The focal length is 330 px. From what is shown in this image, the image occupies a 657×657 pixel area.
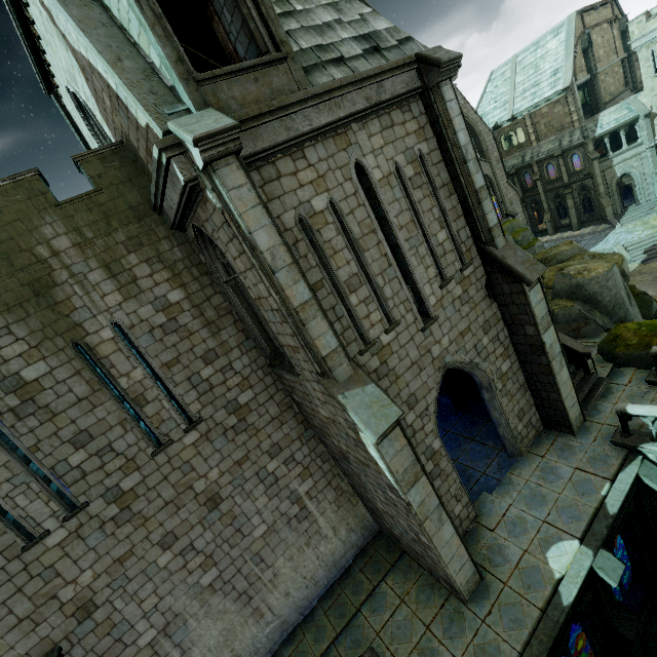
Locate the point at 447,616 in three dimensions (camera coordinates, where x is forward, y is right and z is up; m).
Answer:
(8.74, 3.16, -7.66)

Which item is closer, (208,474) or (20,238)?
(20,238)

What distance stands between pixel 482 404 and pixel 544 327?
16.6 ft

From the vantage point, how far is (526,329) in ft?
34.4

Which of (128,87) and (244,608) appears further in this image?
(244,608)

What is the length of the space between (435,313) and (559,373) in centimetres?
512

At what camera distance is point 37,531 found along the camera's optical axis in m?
7.85

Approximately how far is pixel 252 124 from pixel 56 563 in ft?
36.3

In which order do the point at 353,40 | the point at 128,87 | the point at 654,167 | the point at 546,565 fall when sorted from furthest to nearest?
1. the point at 654,167
2. the point at 546,565
3. the point at 353,40
4. the point at 128,87

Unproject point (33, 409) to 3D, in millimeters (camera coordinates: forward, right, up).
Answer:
(7762, -6973, -1904)

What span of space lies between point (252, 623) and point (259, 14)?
15.5 metres

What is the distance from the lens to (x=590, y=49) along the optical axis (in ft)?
111

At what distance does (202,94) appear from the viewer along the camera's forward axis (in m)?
6.02

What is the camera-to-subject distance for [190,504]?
30.6 feet

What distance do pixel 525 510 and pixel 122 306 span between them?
13.1 metres

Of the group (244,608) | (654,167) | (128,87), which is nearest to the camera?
(128,87)

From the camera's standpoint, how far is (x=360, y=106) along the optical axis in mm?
7805

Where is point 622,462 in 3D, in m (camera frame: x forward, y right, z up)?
(9.91, 8.87, -4.04)

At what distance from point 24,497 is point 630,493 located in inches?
637

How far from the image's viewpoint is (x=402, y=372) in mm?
8867

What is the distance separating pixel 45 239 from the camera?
7801 millimetres

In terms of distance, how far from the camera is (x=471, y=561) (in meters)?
8.81

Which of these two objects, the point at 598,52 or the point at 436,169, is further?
the point at 598,52
